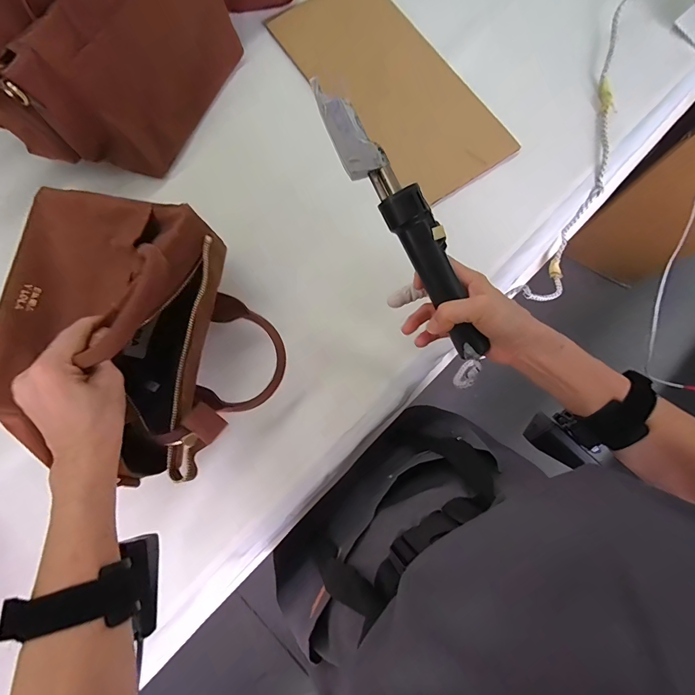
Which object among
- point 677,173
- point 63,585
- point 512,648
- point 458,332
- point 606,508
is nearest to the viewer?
point 512,648

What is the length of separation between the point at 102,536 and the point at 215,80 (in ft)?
1.891

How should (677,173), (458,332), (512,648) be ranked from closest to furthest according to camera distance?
1. (512,648)
2. (458,332)
3. (677,173)

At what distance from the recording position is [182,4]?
460 millimetres

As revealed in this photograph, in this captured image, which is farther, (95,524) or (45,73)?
(45,73)

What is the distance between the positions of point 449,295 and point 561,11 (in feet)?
2.053

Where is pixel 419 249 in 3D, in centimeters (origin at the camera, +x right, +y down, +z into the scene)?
(6.4, -8.7, 33.0)

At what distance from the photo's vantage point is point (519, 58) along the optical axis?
26.12 inches

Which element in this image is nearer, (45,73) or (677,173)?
(45,73)

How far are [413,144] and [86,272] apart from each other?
442 mm

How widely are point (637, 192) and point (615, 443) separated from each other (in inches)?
44.30

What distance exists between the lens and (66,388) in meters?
0.269

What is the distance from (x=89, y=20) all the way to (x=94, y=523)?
0.496m

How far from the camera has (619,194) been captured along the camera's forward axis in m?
1.135

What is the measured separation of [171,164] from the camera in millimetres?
510

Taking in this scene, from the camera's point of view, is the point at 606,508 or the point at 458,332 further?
the point at 458,332

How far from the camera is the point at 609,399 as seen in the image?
309 millimetres

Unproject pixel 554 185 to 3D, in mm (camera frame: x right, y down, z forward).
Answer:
(295, -230, 530)

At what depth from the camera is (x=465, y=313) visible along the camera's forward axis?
0.318 metres

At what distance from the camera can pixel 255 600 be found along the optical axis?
0.537 metres

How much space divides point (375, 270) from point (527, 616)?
407mm

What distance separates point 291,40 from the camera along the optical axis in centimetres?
57.2

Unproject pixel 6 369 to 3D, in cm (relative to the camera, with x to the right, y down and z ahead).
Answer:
(-31.4, 2.0, 34.4)
